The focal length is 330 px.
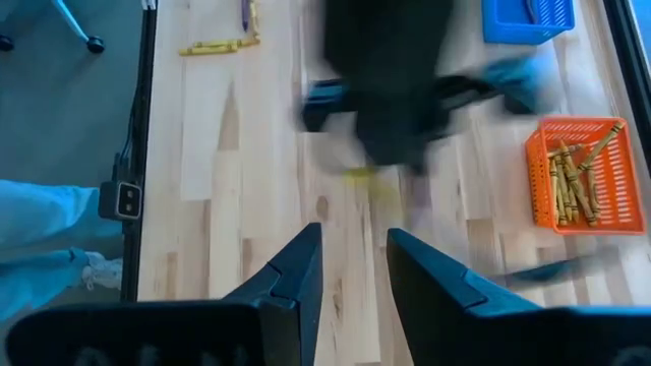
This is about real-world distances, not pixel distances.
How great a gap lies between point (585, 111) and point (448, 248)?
30.2 cm

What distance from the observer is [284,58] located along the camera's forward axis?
0.508 meters

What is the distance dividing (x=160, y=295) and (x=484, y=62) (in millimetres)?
579

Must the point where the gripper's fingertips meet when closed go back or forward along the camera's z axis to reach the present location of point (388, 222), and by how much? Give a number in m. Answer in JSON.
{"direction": "forward", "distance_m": 0.347}

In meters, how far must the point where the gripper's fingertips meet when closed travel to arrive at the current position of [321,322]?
0.358

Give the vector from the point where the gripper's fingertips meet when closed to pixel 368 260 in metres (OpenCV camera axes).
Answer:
(0.041, 0.085, 0.335)

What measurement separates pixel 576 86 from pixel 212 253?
0.592 metres

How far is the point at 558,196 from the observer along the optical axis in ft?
1.489

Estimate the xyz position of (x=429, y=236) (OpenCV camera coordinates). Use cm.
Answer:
(13.7, 7.2, 45.2)

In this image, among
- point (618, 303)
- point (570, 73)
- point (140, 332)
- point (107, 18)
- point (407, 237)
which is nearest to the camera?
point (140, 332)

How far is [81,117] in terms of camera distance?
1.346 m

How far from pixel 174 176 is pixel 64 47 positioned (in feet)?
4.763

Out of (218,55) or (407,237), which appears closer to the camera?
(407,237)

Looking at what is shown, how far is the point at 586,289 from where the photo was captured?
438mm

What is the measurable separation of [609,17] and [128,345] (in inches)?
28.97

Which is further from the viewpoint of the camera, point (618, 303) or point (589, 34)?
point (589, 34)

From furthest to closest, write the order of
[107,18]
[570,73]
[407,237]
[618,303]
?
1. [107,18]
2. [570,73]
3. [618,303]
4. [407,237]

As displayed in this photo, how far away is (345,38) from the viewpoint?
139 millimetres

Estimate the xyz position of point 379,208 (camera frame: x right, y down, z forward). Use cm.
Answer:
(6.9, 3.5, 46.0)

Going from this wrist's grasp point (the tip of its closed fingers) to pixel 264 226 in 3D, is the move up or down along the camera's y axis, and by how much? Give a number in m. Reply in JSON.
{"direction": "down", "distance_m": 0.039}

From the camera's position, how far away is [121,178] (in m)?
0.436

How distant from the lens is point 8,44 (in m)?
1.388

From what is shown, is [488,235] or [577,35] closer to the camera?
[488,235]

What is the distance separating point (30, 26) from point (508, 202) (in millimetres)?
1981

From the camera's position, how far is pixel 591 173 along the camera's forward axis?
460 millimetres

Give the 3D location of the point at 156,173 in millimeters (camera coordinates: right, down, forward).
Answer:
(-249, -15, 469)

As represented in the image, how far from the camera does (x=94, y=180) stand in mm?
1286
